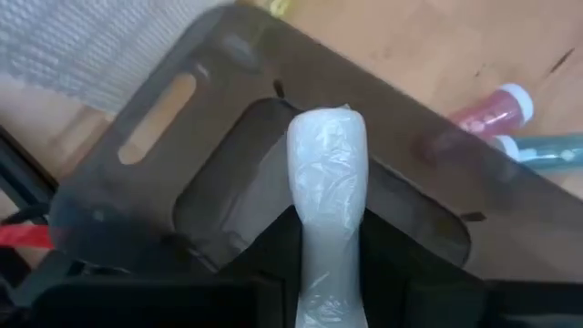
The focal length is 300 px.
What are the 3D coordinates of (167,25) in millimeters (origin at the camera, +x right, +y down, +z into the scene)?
(-70, -77, 160)

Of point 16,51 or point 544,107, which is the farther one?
point 544,107

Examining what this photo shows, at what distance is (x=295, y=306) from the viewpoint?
0.081 meters

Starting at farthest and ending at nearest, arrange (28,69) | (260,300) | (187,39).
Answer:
(187,39)
(28,69)
(260,300)

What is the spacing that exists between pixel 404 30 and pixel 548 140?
130 millimetres

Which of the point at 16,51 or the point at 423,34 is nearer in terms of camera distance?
the point at 16,51

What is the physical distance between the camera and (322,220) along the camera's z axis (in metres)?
0.086

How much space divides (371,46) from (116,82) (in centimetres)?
17.2

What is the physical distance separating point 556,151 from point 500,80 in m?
0.063

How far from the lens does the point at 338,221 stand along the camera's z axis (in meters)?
0.086

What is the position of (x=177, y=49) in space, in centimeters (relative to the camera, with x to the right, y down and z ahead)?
(-7.3, -7.3, 18.3)

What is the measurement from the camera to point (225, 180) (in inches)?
8.10

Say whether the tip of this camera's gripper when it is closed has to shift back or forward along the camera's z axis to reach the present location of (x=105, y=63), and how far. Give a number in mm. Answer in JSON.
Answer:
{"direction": "forward", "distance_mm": 35}

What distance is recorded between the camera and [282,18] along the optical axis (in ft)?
0.723

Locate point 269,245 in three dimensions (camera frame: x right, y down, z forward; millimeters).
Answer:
(-6, 19, 73)

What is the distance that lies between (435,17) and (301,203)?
21.1 cm

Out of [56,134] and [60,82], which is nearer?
[60,82]

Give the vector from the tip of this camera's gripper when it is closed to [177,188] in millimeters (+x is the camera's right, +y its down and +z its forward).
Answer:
(-91, -4, 94)

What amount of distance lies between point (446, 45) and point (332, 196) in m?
0.196

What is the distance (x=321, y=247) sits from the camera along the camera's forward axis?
0.086 meters

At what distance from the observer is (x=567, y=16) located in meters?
0.223

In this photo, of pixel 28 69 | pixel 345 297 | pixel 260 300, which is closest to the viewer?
pixel 260 300

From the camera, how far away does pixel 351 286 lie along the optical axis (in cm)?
8.6

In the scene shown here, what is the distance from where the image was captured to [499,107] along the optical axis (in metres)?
0.213

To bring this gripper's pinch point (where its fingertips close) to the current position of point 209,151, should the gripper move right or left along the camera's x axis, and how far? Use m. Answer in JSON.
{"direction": "left", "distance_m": 0.070}

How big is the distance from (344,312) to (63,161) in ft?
0.714

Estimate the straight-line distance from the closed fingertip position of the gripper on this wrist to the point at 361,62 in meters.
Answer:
0.150
